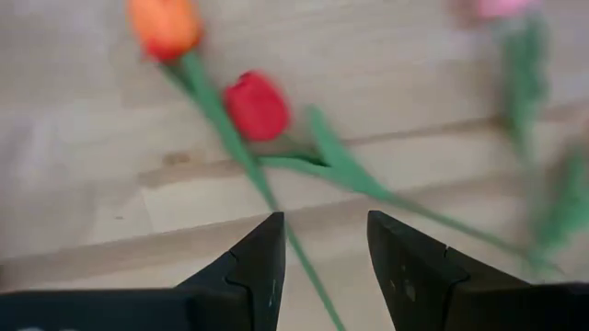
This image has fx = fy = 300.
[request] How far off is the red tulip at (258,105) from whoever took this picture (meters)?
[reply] 0.192 m
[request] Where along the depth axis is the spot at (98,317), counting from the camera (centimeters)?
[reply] 3.5 cm
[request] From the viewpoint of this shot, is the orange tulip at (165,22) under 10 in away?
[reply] Yep
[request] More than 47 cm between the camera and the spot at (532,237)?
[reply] Nope
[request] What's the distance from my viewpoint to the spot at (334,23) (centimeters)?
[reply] 20.8 cm
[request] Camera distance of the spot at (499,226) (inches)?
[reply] 10.0 in
